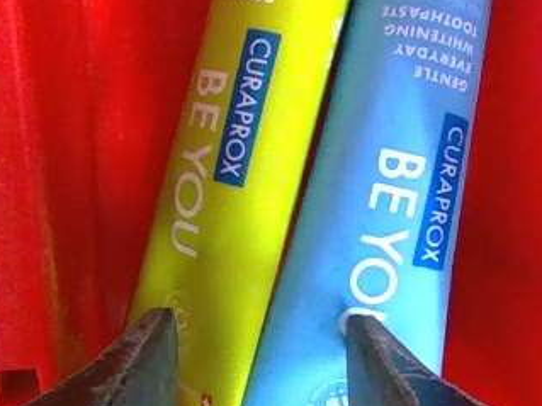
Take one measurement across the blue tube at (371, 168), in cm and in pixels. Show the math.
True size ≈ 3.1 cm
Edges: (319, 154), (461, 194)
Size in the image = sqrt((461 - 319)^2 + (194 - 154)^2) = 148 px
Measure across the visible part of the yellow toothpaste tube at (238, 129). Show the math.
True size ≈ 2.8 cm
Edges: (183, 114), (307, 148)
Size in the image = sqrt((307 - 183)^2 + (148 - 114)^2) = 129 px
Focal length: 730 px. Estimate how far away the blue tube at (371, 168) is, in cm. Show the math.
Distance = focal length * true size / size in the image = 730 * 3.1 / 148 = 15.3 cm
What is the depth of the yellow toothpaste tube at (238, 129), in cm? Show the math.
Distance = focal length * true size / size in the image = 730 * 2.8 / 129 = 15.8 cm
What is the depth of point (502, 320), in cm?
17.1
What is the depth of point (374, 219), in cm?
15.1
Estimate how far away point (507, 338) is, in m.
0.17
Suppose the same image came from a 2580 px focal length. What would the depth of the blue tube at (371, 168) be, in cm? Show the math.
Distance = focal length * true size / size in the image = 2580 * 3.1 / 148 = 54.0 cm
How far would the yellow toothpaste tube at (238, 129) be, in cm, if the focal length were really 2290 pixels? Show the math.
Distance = focal length * true size / size in the image = 2290 * 2.8 / 129 = 49.7 cm
